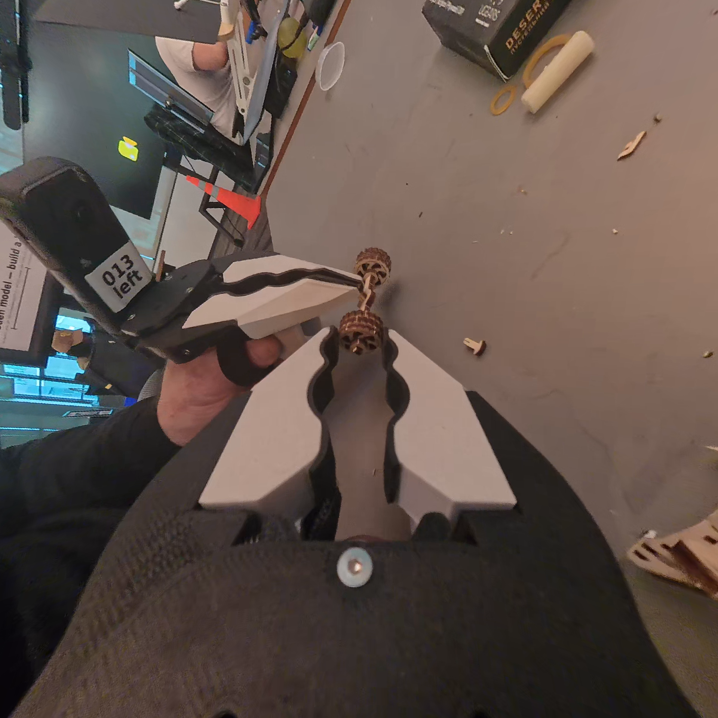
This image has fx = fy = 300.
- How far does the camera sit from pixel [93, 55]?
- 2.324 meters.
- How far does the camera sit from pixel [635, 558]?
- 0.076 meters.
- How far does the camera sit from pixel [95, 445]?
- 0.245 meters.
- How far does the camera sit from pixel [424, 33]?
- 0.224 meters.
